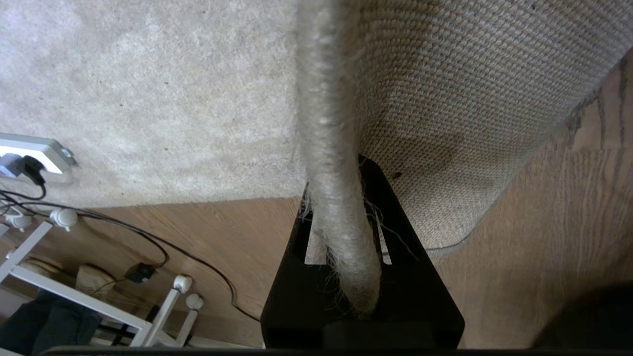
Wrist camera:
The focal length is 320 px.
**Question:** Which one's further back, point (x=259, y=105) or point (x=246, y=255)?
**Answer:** point (x=246, y=255)

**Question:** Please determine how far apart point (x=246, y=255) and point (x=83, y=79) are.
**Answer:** 481 mm

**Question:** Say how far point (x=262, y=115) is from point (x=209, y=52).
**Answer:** 92 mm

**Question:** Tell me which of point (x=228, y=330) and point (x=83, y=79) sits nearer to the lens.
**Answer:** point (x=83, y=79)

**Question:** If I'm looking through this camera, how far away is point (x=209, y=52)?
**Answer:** 343 mm

